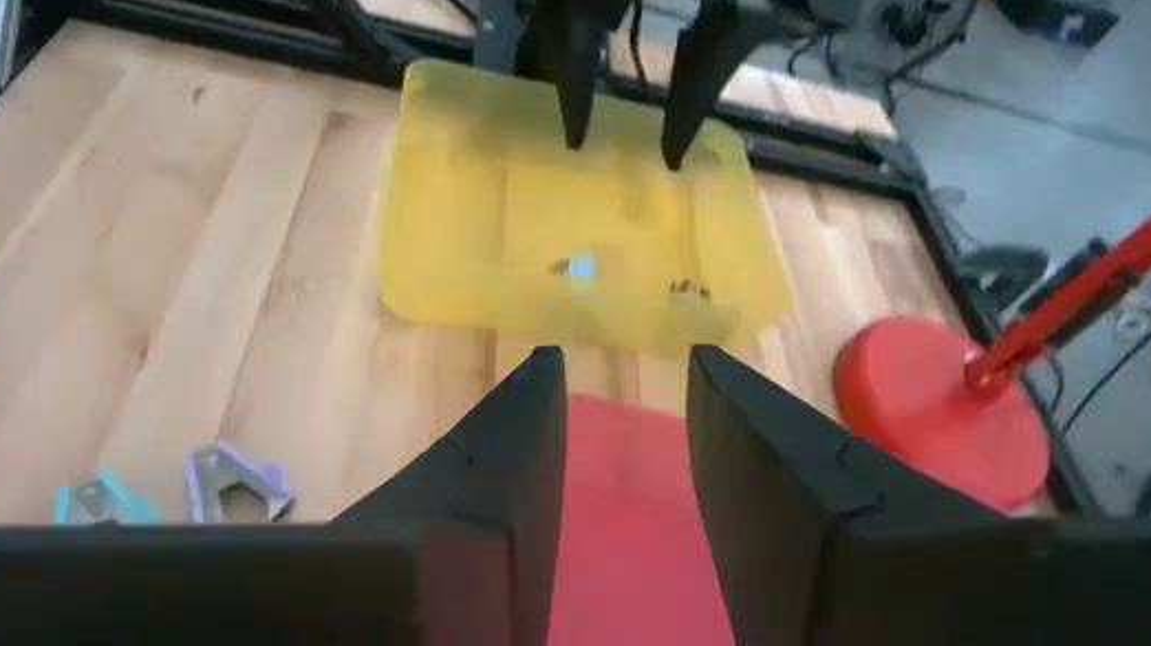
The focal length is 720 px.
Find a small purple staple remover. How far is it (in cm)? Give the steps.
Location: (221, 470)
Opposite edges: (186, 484), (285, 480)
Span in the image = sqrt((285 - 186)^2 + (484 - 480)^2) = 99 px
Real span: about 4.5 cm
Distance from the camera = focal length * real span / span in the image = 720 * 4.5 / 99 = 32.7 cm
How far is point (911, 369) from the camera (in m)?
0.49
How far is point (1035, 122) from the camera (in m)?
3.07
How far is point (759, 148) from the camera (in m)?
0.65
